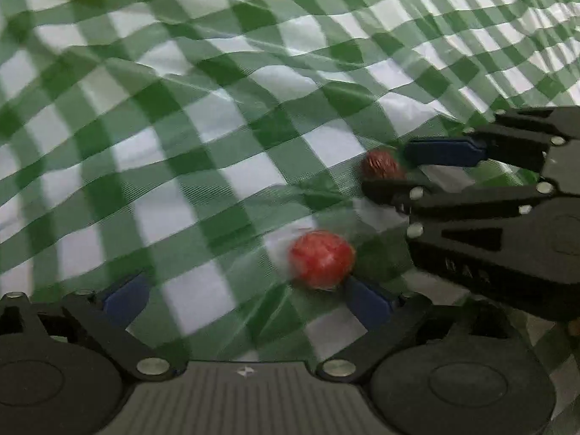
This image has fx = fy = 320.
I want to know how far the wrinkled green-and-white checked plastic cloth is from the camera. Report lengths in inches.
approximately 8.1 inches
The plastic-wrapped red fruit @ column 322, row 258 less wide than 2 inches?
yes
